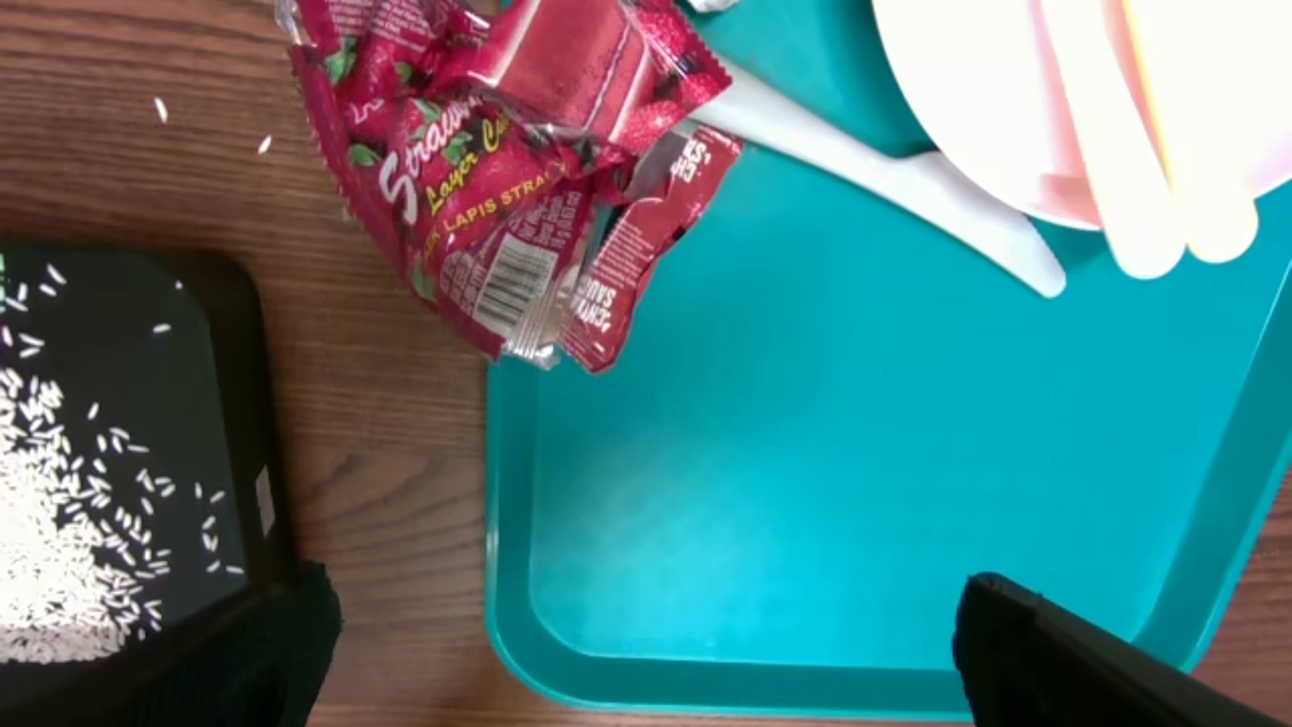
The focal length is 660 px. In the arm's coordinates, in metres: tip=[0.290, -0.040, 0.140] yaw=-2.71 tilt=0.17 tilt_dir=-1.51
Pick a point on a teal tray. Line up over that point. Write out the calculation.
Teal tray: at (873, 427)
Going straight down, the gripper lands at: (622, 351)
Offset right in the image ≈ 0.095 m
Offset up in the image ≈ -0.035 m
Image right, in the arm's axes = (cos(yaw), sin(yaw)) = (cos(-2.71), sin(-2.71)) = (-0.908, -0.418)
Image up, in the arm's axes = (-sin(yaw), cos(yaw)) = (0.418, -0.908)
Move = offset right × image right + offset up × image up = 0.095 × (-0.908, -0.418) + (-0.035) × (0.418, -0.908) = (-0.101, -0.008) m
Target = tip + move = (0.290, -0.040) + (-0.101, -0.008) = (0.189, -0.048) m
Length of the move = √((-0.101)² + (-0.008)²) = 0.101 m
Lined up to begin with (within 0.02 m)? 0.101 ≥ 0.02, so no
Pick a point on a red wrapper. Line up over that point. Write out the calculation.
Red wrapper: at (602, 67)
Going straight down, the gripper lands at: (622, 351)
Offset right in the image ≈ -0.006 m
Offset up in the image ≈ 0.085 m
Image right, in the arm's axes = (cos(yaw), sin(yaw)) = (cos(-2.71), sin(-2.71)) = (-0.908, -0.418)
Image up, in the arm's axes = (-sin(yaw), cos(yaw)) = (0.418, -0.908)
Move = offset right × image right + offset up × image up = -0.006 × (-0.908, -0.418) + 0.085 × (0.418, -0.908) = (0.041, -0.075) m
Target = tip + move = (0.290, -0.040) + (0.041, -0.075) = (0.331, -0.115) m
Length of the move = √(0.041² + (-0.075)²) = 0.085 m
Lined up to begin with (within 0.02 m)? 0.085 ≥ 0.02, so no
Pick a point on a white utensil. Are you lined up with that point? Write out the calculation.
White utensil: at (1123, 170)
Going straight down, the gripper lands at: (622, 351)
Offset right in the image ≈ 0.150 m
Offset up in the image ≈ 0.060 m
Image right, in the arm's axes = (cos(yaw), sin(yaw)) = (cos(-2.71), sin(-2.71)) = (-0.908, -0.418)
Image up, in the arm's axes = (-sin(yaw), cos(yaw)) = (0.418, -0.908)
Move = offset right × image right + offset up × image up = 0.150 × (-0.908, -0.418) + 0.060 × (0.418, -0.908) = (-0.111, -0.117) m
Target = tip + move = (0.290, -0.040) + (-0.111, -0.117) = (0.179, -0.157) m
Length of the move = √((-0.111)² + (-0.117)²) = 0.161 m
Lined up (within 0.02 m)? 0.161 ≥ 0.02, so no
